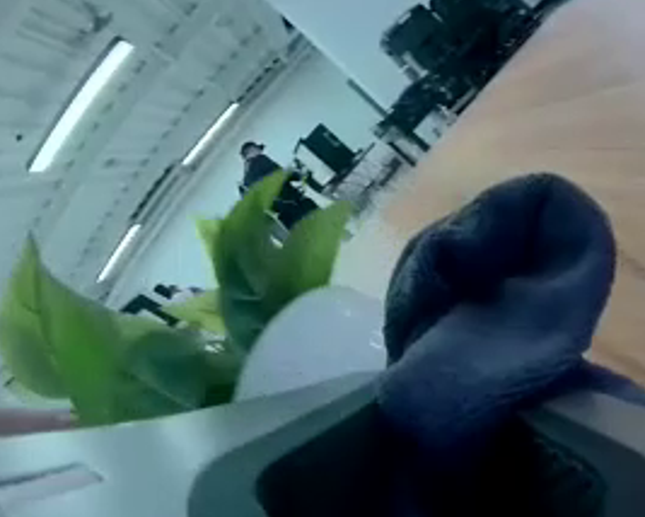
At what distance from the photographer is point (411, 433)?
3.50 inches

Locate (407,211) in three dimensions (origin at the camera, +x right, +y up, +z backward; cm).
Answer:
(14.3, 8.0, -61.9)

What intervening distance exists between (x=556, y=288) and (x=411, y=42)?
340.4 cm

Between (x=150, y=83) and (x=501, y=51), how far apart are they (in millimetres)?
3382

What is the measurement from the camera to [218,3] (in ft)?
10.587

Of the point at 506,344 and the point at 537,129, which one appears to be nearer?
the point at 506,344

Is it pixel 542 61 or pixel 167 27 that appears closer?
pixel 542 61

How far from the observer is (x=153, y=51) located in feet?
10.938

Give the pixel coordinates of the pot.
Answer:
(320,332)

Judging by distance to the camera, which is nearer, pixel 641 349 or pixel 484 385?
pixel 484 385

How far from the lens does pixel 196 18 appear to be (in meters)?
3.267

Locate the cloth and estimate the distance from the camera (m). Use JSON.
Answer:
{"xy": [494, 286], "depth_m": 0.083}

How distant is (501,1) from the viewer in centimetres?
264.5

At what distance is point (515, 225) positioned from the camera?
0.079m

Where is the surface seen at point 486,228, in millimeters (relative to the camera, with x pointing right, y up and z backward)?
(39, 7, -82)

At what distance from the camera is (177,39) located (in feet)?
10.918

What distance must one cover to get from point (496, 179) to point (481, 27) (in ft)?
9.200

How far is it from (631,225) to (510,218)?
6.23 inches

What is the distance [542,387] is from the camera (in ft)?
0.261
